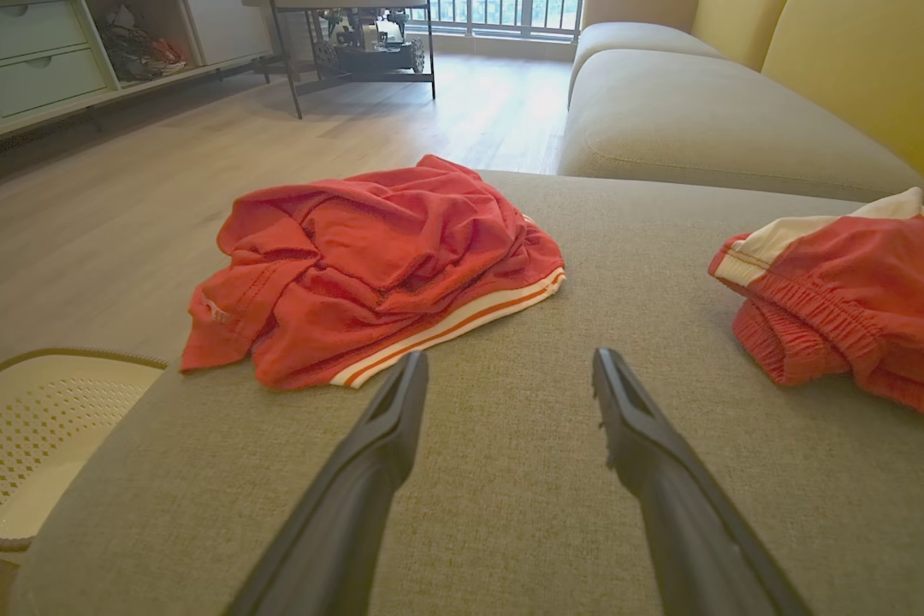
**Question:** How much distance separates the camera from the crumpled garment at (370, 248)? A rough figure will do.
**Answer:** 25 cm

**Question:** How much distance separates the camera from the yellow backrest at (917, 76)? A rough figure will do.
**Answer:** 67 cm

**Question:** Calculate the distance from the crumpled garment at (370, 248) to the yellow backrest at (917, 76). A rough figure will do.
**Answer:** 94 cm

